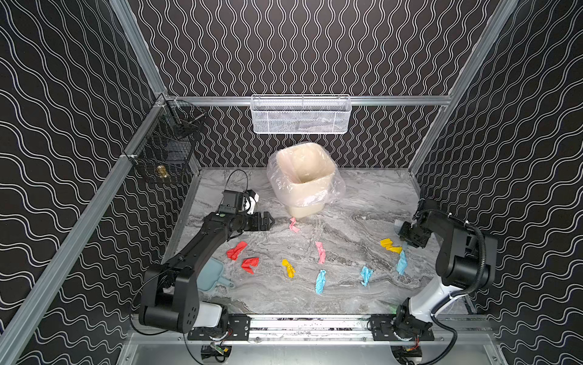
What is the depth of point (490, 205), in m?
0.751
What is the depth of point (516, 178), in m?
0.668
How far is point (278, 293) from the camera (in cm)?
83.7
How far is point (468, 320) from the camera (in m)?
0.787
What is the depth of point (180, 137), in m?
0.939
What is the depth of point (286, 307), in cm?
80.2
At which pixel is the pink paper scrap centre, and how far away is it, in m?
(321, 252), 0.924 m
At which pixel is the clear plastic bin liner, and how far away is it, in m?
(301, 176), 1.066 m
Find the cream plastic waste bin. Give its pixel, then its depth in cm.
(307, 171), 107.3 cm
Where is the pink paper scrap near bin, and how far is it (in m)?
(293, 226), 0.987 m
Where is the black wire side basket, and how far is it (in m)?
(177, 128), 0.954 m
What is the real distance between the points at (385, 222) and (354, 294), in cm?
36.0
